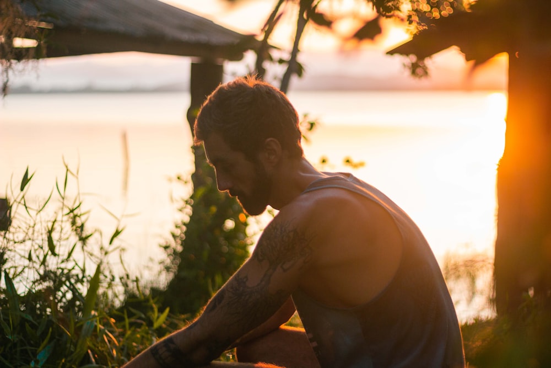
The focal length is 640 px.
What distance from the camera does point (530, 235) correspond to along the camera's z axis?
3.91 metres

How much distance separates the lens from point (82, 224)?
3498mm

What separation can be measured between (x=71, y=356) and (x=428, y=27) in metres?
2.83

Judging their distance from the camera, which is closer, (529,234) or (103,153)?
(529,234)

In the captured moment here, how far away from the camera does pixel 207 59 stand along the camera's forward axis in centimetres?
636

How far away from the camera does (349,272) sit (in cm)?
195

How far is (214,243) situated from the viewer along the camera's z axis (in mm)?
5617

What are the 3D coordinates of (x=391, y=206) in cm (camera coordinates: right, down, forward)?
(38, 7, 211)

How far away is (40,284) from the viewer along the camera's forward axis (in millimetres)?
3377

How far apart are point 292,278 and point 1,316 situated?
1.91 meters

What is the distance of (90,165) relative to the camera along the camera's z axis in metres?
14.5

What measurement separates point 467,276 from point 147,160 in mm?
11074

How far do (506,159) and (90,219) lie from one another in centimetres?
630

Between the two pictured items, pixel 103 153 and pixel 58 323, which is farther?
pixel 103 153

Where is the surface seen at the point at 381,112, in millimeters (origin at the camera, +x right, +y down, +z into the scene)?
(8022, -5376, 48406)

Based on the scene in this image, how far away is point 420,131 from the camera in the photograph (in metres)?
28.6

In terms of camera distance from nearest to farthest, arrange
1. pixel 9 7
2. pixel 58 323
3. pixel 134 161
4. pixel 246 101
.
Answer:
pixel 246 101 → pixel 58 323 → pixel 9 7 → pixel 134 161

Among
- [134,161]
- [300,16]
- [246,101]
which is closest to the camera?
[246,101]

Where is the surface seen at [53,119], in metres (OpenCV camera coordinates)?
(-12.72, -3.70, 36.72)

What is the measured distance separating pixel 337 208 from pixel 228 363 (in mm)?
648

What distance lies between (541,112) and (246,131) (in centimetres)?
250

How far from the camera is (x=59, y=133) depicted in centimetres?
2419

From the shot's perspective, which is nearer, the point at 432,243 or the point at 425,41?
the point at 425,41
